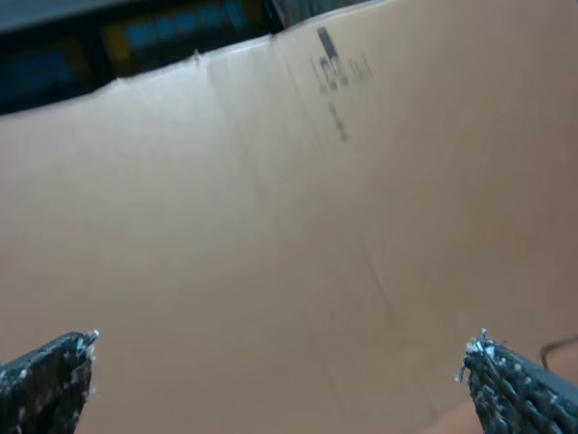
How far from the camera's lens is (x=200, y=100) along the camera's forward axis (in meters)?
0.694

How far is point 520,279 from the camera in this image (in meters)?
0.747

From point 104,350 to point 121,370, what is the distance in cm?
4.2

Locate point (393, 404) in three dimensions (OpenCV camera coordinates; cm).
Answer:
(18.0, 32.3, 67.1)

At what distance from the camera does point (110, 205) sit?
643mm

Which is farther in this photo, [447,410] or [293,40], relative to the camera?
[293,40]

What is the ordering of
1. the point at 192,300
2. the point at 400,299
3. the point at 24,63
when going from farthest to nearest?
1. the point at 24,63
2. the point at 400,299
3. the point at 192,300

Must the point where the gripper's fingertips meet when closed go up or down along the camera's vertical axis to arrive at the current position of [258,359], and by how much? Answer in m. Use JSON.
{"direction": "down", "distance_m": 0.202}

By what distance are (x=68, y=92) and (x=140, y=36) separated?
1.834 feet

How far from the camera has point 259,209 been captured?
0.683m

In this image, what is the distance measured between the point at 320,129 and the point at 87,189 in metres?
0.417

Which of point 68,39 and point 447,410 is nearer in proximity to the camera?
point 447,410

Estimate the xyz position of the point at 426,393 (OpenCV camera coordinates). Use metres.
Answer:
(0.242, 0.310, 0.683)

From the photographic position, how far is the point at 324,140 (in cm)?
72.2

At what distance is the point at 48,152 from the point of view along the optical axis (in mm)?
640

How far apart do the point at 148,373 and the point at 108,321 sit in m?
0.104

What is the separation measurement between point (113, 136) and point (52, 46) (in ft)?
7.231

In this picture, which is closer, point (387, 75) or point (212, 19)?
point (387, 75)

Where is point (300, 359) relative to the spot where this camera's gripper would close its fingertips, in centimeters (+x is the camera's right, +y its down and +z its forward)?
(2.1, 20.6, 56.1)

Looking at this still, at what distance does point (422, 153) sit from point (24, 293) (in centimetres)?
72.6

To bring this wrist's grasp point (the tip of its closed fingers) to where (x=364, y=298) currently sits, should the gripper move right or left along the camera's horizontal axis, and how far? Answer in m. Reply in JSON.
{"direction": "right", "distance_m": 0.134}

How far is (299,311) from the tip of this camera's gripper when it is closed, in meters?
0.587

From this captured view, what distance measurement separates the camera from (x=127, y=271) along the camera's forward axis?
2.071ft

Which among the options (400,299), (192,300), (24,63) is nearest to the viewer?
(192,300)

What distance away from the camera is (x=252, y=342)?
647mm

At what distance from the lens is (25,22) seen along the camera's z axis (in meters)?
2.326

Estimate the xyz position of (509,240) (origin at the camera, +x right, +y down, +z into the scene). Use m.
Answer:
(0.428, 0.045, 0.755)
